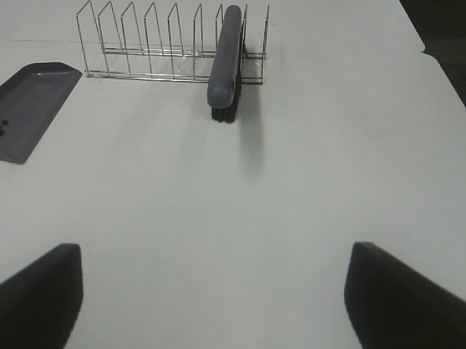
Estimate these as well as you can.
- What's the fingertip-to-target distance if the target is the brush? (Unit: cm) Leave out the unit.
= 40.2
